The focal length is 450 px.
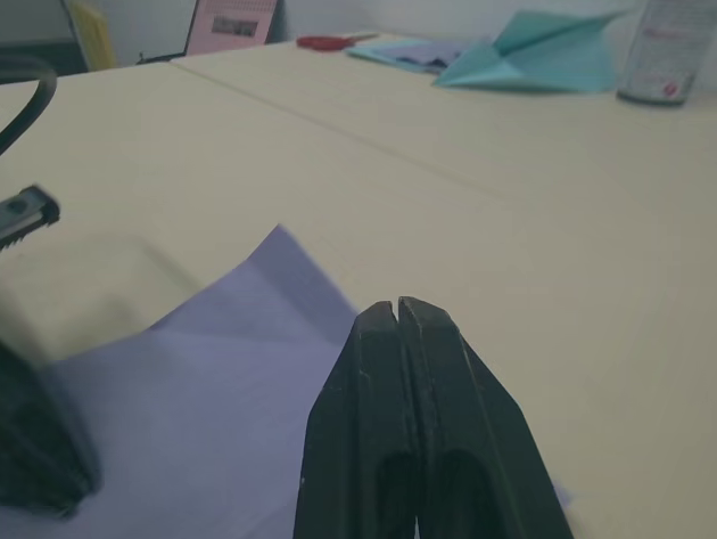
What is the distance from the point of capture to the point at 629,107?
45.2cm

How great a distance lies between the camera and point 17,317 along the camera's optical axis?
0.624 ft

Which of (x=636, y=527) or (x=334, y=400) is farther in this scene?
(x=636, y=527)

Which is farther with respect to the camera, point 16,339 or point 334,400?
point 16,339

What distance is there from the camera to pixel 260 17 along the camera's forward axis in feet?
3.079

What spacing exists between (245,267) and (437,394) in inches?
5.82

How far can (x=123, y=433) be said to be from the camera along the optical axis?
0.140 meters

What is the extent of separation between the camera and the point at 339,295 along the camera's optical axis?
18.1 centimetres

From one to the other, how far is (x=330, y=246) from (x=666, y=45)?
0.431 m

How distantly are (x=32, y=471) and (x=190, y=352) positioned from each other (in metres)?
0.060

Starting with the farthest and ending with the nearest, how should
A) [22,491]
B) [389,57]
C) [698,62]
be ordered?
[389,57]
[698,62]
[22,491]

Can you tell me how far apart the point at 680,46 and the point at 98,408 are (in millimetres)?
559

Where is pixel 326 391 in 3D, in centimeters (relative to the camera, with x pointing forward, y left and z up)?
(7.0, 0.5, -1.9)

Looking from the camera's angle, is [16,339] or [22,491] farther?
[16,339]

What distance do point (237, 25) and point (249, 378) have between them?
1038 mm

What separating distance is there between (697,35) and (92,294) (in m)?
0.553

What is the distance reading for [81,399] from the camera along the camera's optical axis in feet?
0.492

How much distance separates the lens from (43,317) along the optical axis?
0.626 ft

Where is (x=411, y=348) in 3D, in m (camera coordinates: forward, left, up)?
(0.073, -0.009, -0.013)

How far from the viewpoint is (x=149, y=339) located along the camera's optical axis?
173 mm

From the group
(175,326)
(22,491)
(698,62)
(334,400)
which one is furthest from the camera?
(698,62)

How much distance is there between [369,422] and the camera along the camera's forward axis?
61 millimetres

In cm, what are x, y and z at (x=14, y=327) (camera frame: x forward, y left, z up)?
(18.5, 14.4, -2.4)
